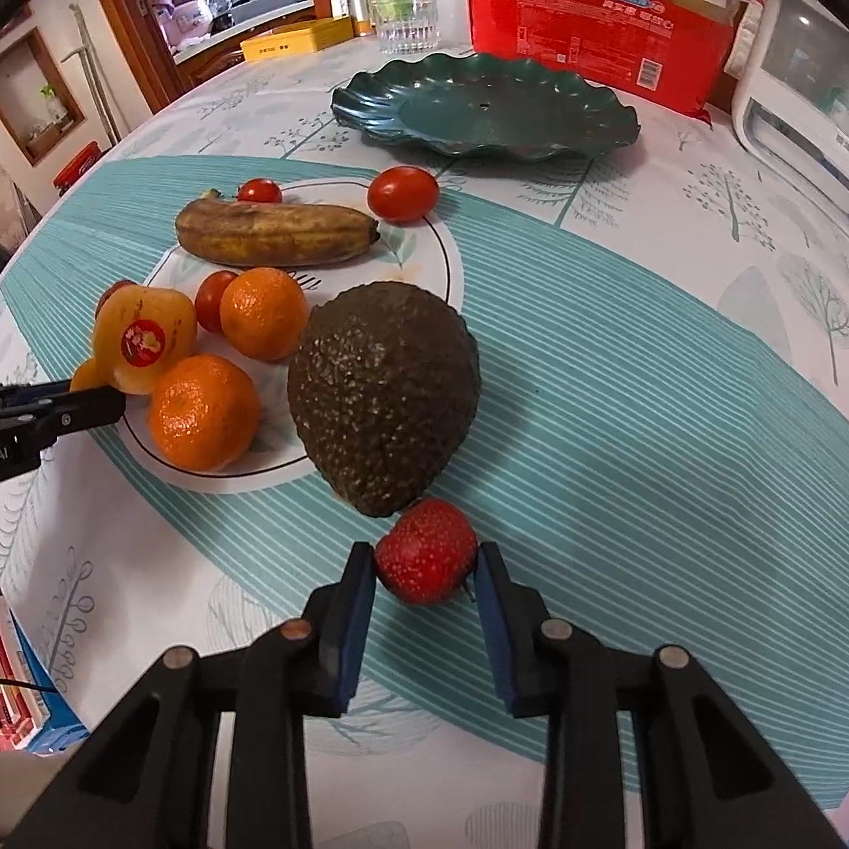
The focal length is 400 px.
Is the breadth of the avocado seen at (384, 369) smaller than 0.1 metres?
Yes.
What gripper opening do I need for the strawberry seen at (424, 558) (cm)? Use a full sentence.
Measured across, the strawberry seen at (424, 558) comes to 2.6 centimetres.
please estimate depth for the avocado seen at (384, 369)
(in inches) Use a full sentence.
From the lens, the avocado seen at (384, 369) is about 3.9 inches away.
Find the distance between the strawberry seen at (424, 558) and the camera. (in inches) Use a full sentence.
The distance from the camera to the strawberry seen at (424, 558) is 4.3 inches.
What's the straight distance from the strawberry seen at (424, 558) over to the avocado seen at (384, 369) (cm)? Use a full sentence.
A string stretched from the strawberry seen at (424, 558) to the avocado seen at (384, 369) would measure 5.3 centimetres.
